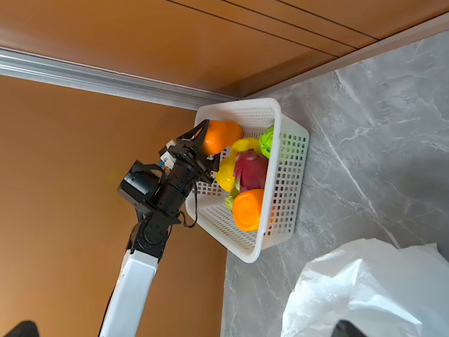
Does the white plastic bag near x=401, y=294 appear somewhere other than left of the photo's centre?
yes
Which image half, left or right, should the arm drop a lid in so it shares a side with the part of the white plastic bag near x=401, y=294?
right
